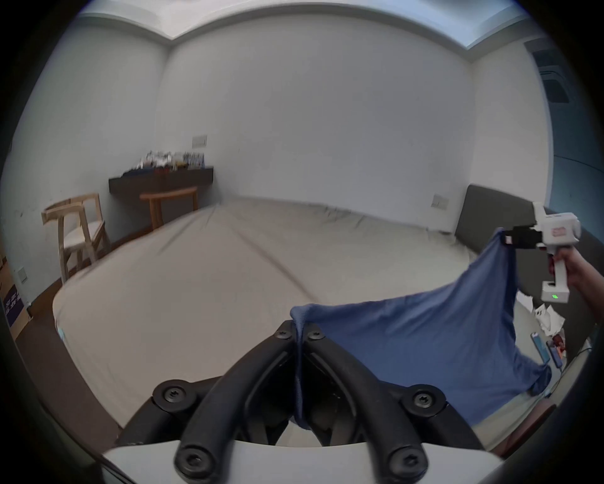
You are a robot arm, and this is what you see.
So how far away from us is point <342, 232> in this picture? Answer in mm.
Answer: 907
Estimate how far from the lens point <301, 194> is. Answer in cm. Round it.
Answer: 140
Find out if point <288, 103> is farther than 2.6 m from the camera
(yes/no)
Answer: no
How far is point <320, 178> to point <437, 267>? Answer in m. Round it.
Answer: 1.02
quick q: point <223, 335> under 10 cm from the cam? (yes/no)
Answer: no
